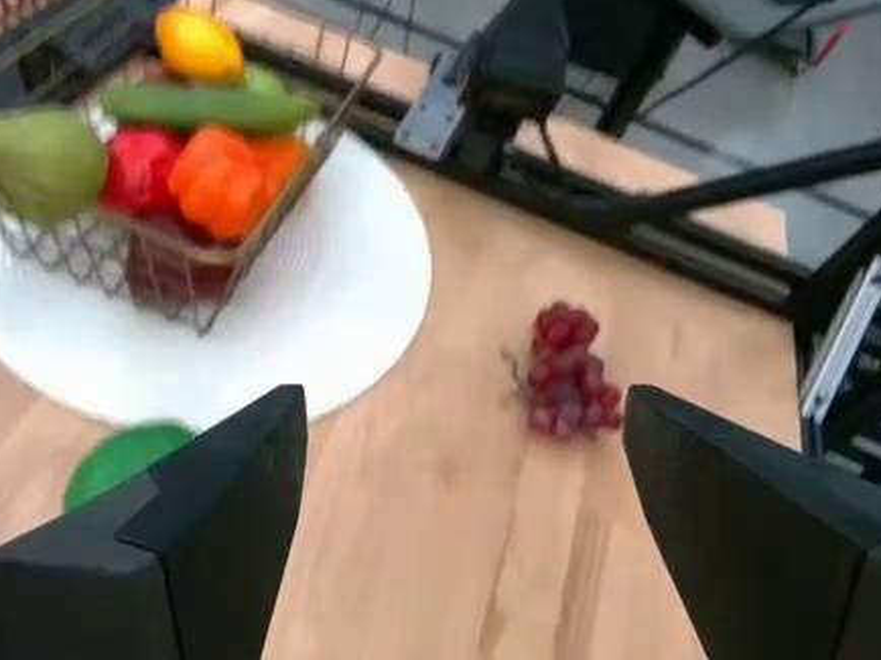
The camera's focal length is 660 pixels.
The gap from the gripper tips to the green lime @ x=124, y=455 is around 0.321 m.
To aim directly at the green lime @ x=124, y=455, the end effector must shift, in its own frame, down.
